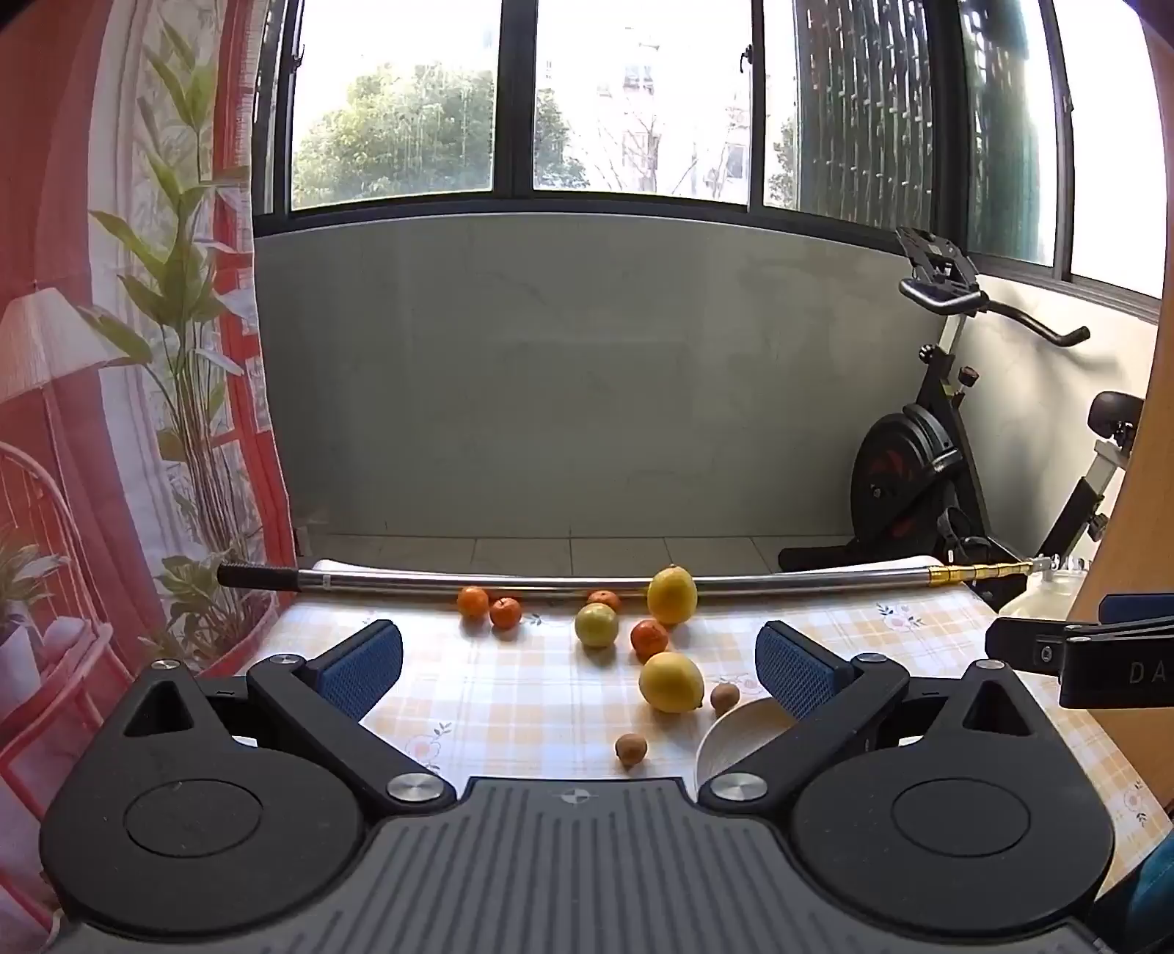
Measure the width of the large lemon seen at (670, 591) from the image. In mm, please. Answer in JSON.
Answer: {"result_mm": 56}
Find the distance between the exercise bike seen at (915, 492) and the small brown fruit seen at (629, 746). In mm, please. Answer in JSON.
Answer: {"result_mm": 1183}
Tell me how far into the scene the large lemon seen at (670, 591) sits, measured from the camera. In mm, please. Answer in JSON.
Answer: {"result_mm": 589}
